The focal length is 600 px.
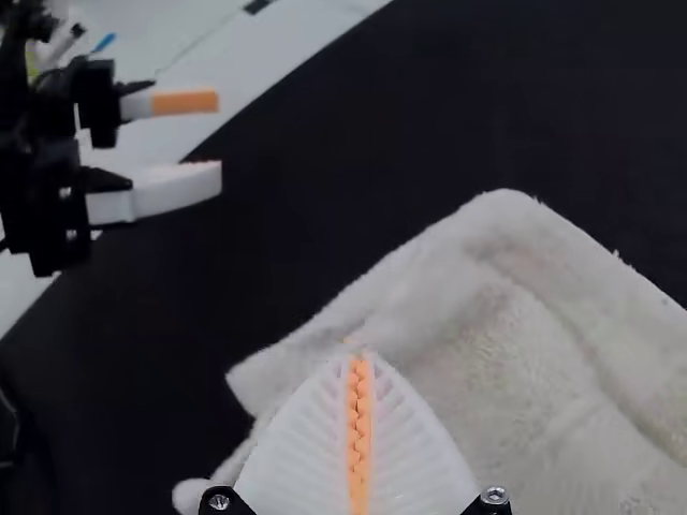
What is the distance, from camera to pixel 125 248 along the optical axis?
0.366 meters

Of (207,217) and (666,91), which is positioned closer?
(666,91)

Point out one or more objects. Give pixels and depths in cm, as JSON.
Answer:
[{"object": "towel", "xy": [537, 343], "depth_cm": 20.3}]

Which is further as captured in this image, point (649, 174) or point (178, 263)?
point (178, 263)

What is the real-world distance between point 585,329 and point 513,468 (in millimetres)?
57

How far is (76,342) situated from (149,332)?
0.074m

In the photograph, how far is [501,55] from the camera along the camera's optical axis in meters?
0.301

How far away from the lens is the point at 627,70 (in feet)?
0.815

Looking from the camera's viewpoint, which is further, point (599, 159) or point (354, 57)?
point (354, 57)

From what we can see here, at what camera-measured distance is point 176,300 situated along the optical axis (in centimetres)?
31.0

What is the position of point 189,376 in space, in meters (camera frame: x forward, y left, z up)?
(0.270, 0.077, -0.051)

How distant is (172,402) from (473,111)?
0.681ft

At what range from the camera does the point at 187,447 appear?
0.244m

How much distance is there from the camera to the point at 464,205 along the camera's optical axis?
0.823ft

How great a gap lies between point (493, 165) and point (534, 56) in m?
0.083

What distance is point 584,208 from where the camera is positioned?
220 mm

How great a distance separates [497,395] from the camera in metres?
0.200

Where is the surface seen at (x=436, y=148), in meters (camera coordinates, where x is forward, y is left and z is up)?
(0.283, -0.041, 0.060)
